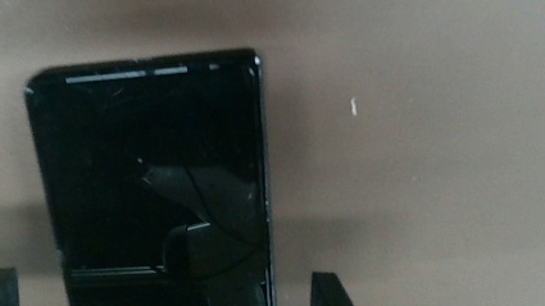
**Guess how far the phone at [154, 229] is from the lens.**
16.1 centimeters

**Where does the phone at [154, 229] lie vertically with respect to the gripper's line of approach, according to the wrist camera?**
up: 1.9 centimeters

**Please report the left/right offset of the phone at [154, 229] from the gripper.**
left: 0.5 centimeters

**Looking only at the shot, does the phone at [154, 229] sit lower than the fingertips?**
no

